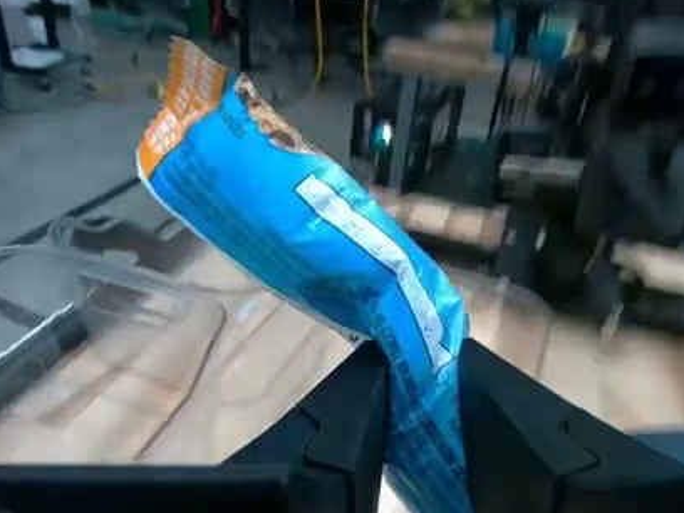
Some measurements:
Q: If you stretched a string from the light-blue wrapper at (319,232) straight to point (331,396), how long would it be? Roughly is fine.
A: 3 cm
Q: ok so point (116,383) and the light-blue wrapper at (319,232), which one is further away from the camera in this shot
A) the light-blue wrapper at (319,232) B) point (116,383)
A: B
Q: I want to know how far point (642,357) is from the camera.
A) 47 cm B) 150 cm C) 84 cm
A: A
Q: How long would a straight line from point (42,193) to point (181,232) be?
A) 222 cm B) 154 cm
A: A
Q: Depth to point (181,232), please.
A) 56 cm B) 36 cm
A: A
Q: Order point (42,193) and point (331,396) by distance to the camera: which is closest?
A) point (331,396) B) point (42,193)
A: A
